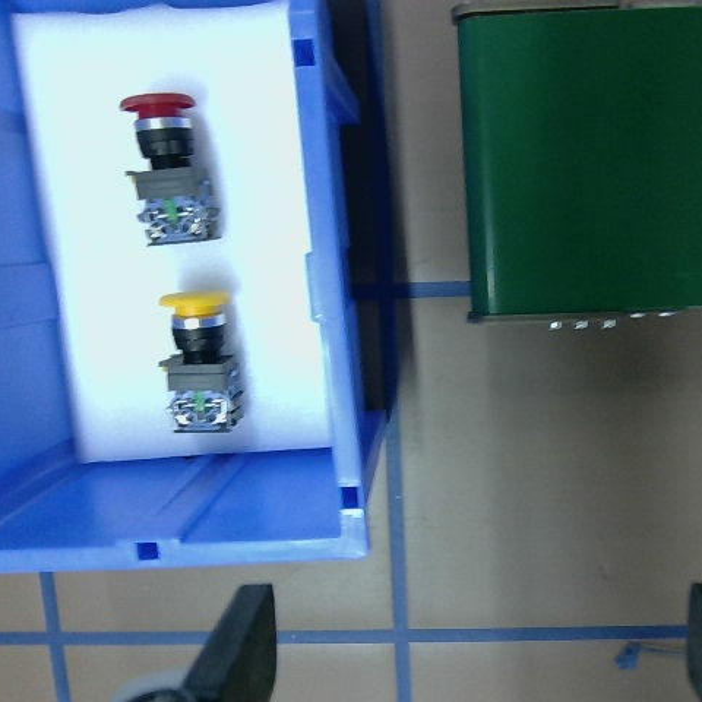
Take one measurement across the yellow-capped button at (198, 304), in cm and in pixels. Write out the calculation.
Actual span ≈ 3.4 cm
Opposite edges: (161, 304), (224, 304)
Apparent span = 224 − 161 = 63 px
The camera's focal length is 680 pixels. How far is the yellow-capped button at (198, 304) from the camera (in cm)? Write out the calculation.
Depth = focal length × actual span ÷ apparent span = 680 × 3.4 ÷ 63 = 36.7 cm
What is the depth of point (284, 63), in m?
0.366
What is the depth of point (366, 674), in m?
0.444
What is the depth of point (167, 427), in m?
0.409
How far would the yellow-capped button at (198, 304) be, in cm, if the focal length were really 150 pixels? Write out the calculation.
Depth = focal length × actual span ÷ apparent span = 150 × 3.4 ÷ 63 = 8.1 cm
